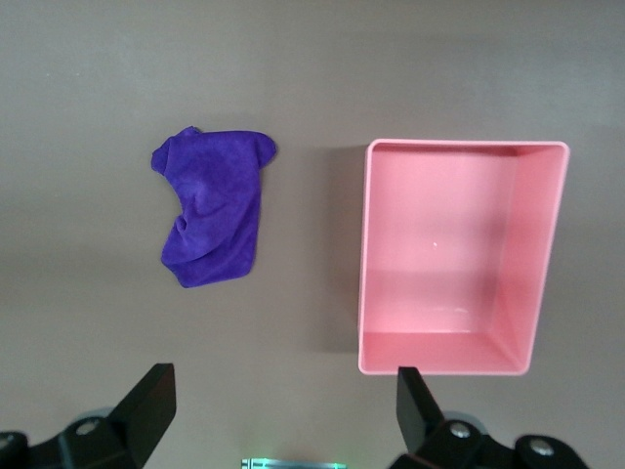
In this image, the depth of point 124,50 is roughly 51.4 cm.
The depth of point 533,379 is 65.0 cm.
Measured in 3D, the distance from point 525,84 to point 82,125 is 63.3 cm.
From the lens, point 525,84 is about 52.4 cm away.
